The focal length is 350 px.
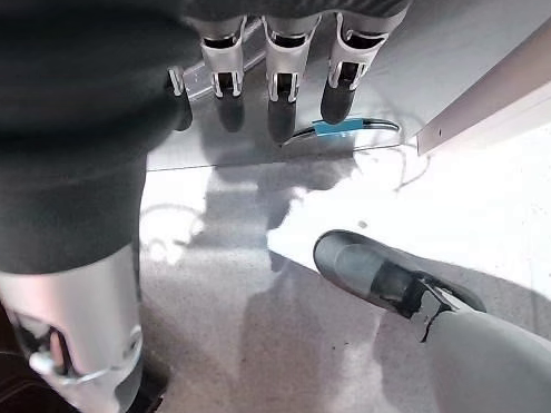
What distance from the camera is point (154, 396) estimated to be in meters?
0.507

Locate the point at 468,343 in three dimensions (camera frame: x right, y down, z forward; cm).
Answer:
(10.7, 7.7, 20.8)

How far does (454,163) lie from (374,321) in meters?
0.251

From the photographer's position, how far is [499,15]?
174 mm

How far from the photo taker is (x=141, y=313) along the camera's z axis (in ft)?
1.789

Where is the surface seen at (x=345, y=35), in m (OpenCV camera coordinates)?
(0.023, -0.056, 0.120)

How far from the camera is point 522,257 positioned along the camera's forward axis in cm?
51.0

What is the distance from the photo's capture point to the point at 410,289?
448mm

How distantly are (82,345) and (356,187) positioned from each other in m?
0.494

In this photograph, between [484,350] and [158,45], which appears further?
[484,350]

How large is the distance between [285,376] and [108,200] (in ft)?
1.724

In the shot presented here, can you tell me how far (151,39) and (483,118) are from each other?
1.089ft

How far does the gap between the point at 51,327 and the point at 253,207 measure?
0.481 meters

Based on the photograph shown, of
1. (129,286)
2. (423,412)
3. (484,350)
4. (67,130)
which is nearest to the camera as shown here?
(67,130)

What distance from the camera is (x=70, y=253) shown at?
0.063 m

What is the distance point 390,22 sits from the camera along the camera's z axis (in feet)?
0.338

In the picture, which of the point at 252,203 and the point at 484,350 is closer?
the point at 484,350

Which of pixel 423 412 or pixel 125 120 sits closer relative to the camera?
pixel 125 120

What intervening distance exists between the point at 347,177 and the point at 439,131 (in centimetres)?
13.6

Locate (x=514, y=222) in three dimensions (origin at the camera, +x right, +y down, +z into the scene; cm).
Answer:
(32.2, 2.2, 51.6)

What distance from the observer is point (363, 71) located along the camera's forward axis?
14.5 centimetres

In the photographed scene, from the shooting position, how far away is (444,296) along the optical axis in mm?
379

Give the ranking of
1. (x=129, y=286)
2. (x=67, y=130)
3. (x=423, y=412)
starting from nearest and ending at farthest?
(x=67, y=130) → (x=129, y=286) → (x=423, y=412)
